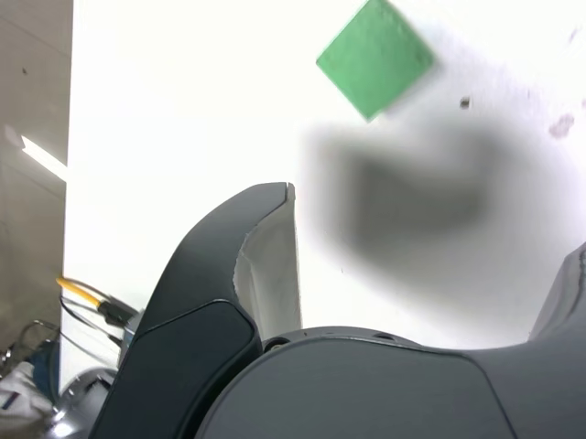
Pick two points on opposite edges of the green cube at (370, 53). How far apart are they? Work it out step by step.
Actual size ≈ 4.0 cm
Endpoints: (346, 26), (405, 91)
Apparent size = √((405 − 346)² + (91 − 26)²) = 88 px
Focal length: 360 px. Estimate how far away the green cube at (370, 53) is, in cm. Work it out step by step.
Distance from the camera = focal length × actual size ÷ apparent size = 360 × 4.0 ÷ 88 = 16.4 cm
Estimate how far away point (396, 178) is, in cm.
23.0
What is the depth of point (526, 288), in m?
0.24
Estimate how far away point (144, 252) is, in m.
0.35
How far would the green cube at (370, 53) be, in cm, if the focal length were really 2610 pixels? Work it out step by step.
Distance from the camera = focal length × actual size ÷ apparent size = 2610 × 4.0 ÷ 88 = 118.6 cm
